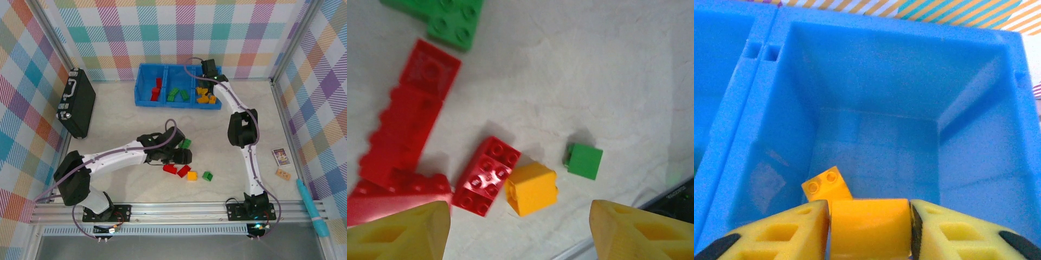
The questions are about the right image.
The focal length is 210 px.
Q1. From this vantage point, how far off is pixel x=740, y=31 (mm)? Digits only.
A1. 134

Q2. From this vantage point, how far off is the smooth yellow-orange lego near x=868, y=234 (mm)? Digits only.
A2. 82

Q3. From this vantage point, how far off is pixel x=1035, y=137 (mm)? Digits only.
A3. 107

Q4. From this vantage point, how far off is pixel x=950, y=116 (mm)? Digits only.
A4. 195

